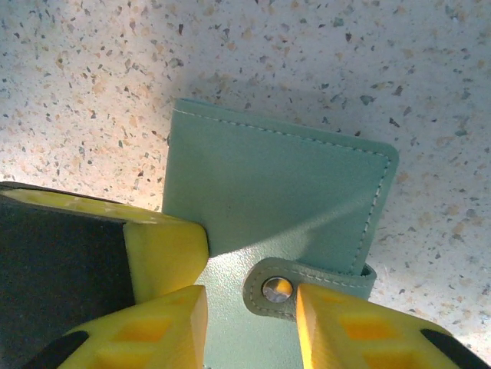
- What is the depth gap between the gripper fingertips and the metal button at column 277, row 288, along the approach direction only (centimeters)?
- about 0.6 centimeters
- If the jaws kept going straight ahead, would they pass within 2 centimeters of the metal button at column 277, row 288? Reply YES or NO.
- YES
